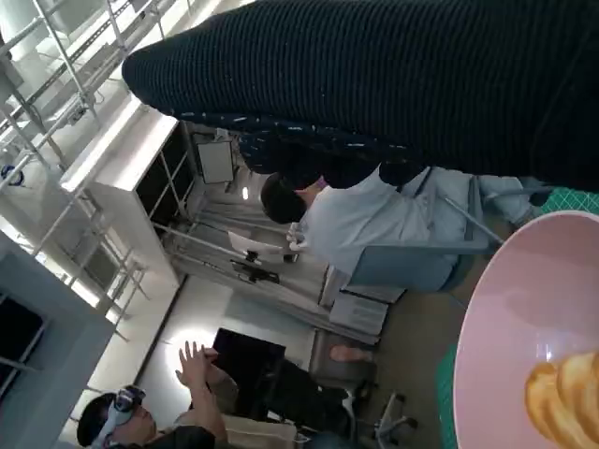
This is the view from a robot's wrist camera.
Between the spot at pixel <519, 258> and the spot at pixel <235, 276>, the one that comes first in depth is the spot at pixel <519, 258>.
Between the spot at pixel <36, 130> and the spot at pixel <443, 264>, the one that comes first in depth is the spot at pixel <443, 264>.
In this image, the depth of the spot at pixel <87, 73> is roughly 2.6 m.
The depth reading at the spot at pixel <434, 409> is 2.3 m.
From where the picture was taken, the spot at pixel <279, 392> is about 2.6 m away.
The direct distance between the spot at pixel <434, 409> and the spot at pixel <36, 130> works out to 3.0 m.
